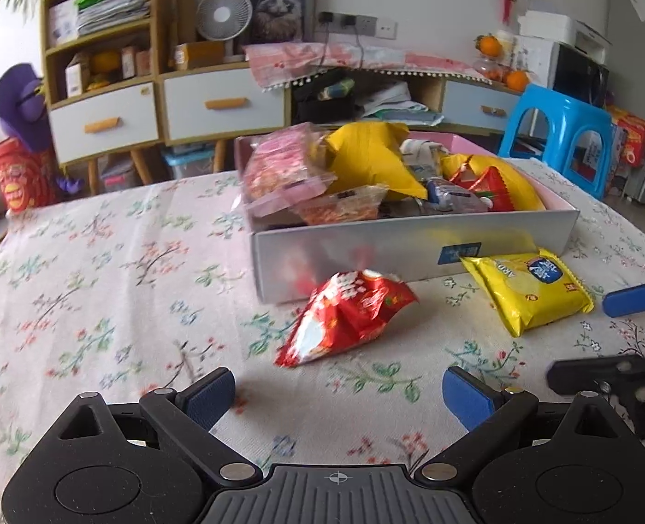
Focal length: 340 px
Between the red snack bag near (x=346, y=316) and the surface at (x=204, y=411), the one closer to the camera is the surface at (x=204, y=411).
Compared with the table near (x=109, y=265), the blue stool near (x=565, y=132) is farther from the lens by 592 mm.
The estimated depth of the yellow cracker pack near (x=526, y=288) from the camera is 173 mm.
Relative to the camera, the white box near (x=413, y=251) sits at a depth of 193 mm.
